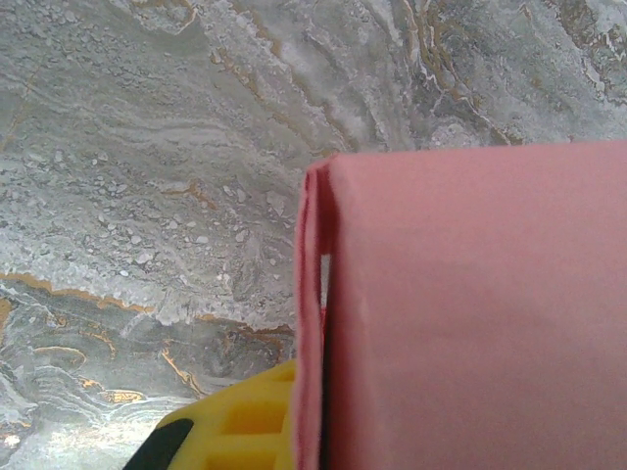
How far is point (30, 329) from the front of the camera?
135 mm

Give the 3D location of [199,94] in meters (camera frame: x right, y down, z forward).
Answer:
(-0.046, -0.055, 0.150)

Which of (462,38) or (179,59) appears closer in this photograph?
(179,59)

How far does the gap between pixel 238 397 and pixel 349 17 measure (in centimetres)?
16.6

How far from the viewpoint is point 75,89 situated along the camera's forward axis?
0.436ft

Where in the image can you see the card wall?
[470, 313]

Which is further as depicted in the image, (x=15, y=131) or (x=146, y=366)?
(x=146, y=366)

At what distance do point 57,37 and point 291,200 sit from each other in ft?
0.331

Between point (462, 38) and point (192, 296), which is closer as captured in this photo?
point (192, 296)

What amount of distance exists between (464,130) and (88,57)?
175 millimetres

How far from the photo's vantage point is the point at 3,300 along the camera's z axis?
131 mm

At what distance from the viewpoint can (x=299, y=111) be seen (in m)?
0.167

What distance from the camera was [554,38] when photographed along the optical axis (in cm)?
22.6

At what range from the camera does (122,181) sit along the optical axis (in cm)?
14.2

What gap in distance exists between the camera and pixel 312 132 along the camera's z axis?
0.170m

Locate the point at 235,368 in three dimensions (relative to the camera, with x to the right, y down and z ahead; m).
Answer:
(-0.036, 0.058, 0.168)

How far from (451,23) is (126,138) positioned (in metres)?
0.165

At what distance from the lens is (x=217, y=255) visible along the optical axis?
0.523ft
